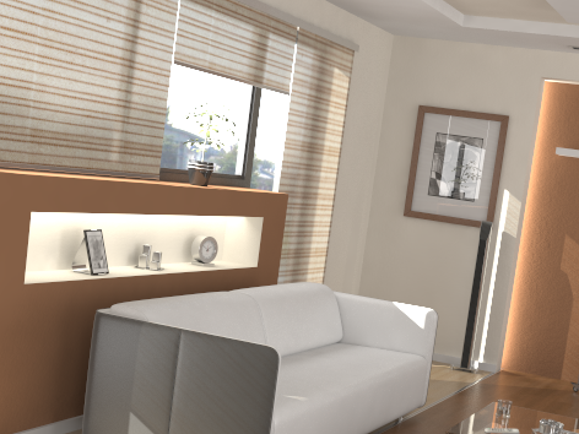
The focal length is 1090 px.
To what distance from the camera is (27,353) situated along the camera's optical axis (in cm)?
491

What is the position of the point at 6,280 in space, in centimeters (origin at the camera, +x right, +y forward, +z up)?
(-118, 473, -27)

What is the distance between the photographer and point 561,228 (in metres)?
8.41

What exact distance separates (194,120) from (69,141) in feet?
5.22

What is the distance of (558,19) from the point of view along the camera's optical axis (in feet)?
23.7

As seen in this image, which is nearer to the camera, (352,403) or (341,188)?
(352,403)

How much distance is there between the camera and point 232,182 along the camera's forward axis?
709 centimetres

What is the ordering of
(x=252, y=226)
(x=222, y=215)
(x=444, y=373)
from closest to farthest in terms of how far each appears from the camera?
(x=222, y=215) < (x=252, y=226) < (x=444, y=373)

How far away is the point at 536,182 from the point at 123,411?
4761mm

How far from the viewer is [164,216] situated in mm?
6285

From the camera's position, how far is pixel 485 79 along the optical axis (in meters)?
8.44

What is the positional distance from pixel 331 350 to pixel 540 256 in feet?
9.37

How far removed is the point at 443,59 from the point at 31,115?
4441 mm

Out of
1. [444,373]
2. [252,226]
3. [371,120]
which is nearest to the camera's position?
[252,226]

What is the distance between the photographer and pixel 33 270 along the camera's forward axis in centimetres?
529

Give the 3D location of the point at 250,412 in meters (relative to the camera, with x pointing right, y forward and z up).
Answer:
(-0.16, 4.46, -0.80)

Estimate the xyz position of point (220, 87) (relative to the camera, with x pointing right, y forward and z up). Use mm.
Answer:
(-417, 6864, 790)

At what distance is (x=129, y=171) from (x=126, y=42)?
631 mm

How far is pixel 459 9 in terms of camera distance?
748 cm

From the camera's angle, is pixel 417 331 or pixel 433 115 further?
pixel 433 115

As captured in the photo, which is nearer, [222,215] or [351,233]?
[222,215]

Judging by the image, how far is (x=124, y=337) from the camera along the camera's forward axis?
471 cm

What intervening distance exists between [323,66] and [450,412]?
253cm
